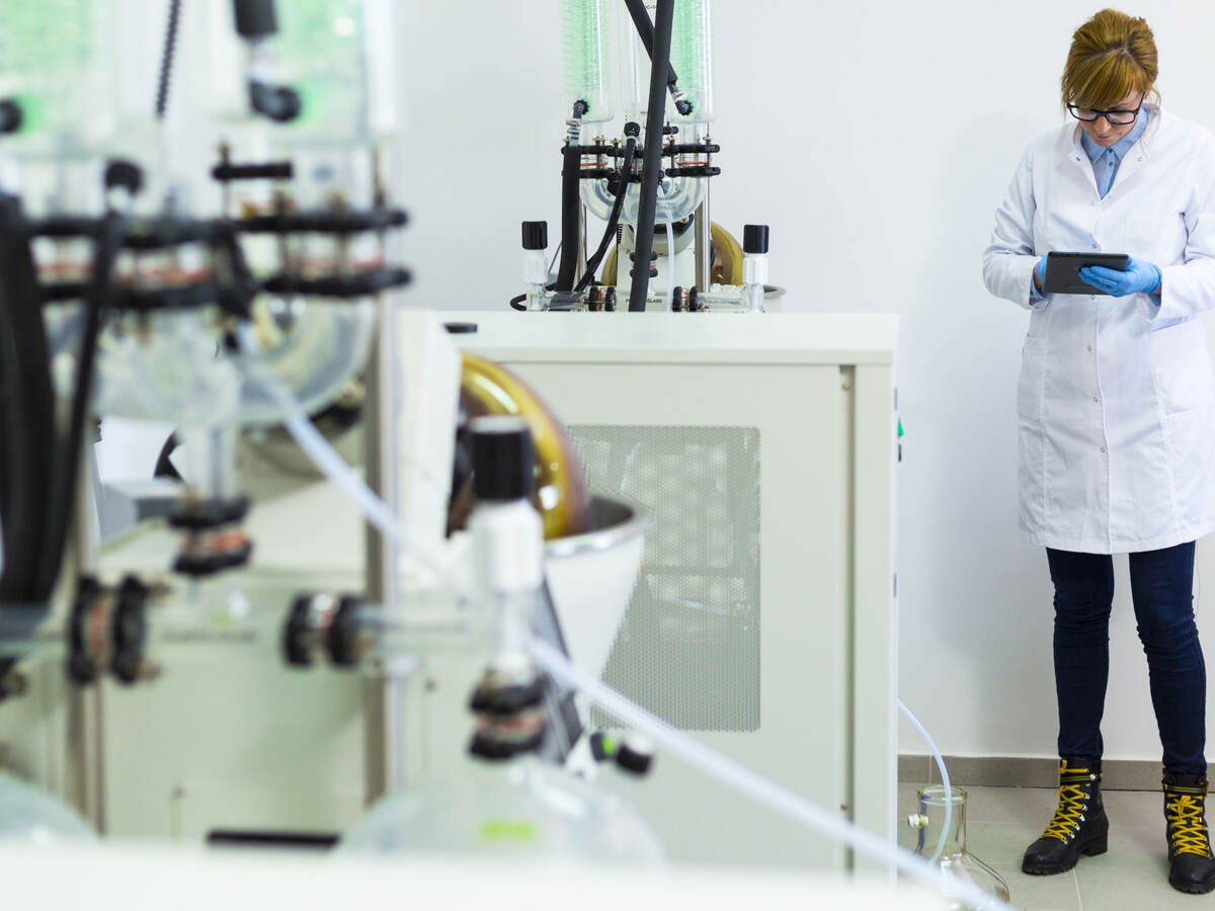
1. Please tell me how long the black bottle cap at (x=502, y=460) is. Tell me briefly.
close to 6 cm
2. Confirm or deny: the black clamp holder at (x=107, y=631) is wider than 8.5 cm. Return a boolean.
False
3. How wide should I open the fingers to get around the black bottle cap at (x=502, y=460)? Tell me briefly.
4 cm
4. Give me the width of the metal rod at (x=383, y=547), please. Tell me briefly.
Maybe 2 cm.
